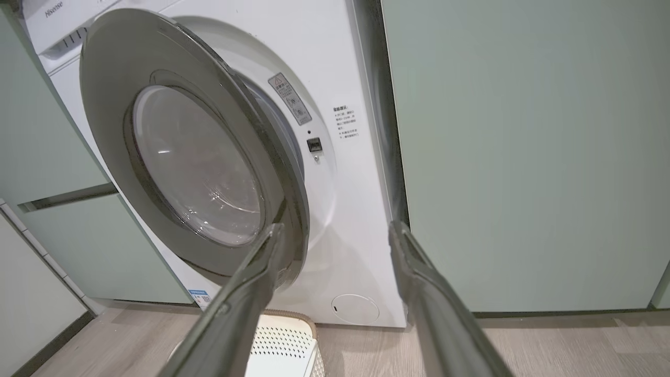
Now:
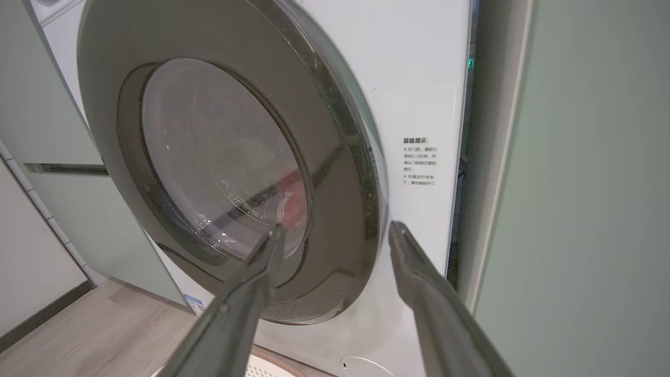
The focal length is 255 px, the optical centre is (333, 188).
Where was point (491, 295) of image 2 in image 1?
[416, 207]
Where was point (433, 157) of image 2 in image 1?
[353, 116]
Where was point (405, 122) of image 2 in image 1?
[332, 97]
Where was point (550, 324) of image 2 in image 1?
[459, 219]
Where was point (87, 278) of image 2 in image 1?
[87, 309]
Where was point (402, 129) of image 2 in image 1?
[331, 101]
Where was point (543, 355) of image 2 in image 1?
[464, 246]
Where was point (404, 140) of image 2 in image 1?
[334, 109]
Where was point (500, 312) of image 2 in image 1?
[426, 219]
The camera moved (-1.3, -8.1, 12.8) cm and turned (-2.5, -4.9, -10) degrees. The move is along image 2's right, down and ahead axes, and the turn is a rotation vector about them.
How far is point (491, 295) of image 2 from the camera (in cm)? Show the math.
Match in image 1: (416, 207)
Lens distortion: small
Corrected for the turn = (416, 207) rotated by (2.5, 4.9, 10) degrees = (437, 213)
Shift in y = 213 - 295 = -82 px
Pixels from centre = 213 - 188 = 25 px
Depth = (focal length * move down - pixels from centre * move ahead) / shift = (255 * (-8.1) - 25 * 12.8) / (-82) = (-2065.5 - 320) / (-82) = -2385.5 / (-82) = 29.1 cm
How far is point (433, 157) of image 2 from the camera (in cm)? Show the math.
Match in image 1: (353, 116)
Lens distortion: small
Corrected for the turn = (353, 116) rotated by (2.5, 4.9, 10) degrees = (389, 110)
Shift in y = 110 - 157 = -47 px
Pixels from centre = 110 - 188 = -78 px
Depth = (focal length * move down - pixels from centre * move ahead) / shift = (255 * (-8.1) - (-78) * 12.8) / (-47) = (-2065.5 - (-998.4)) / (-47) = -1067.1 / (-47) = 22.7 cm
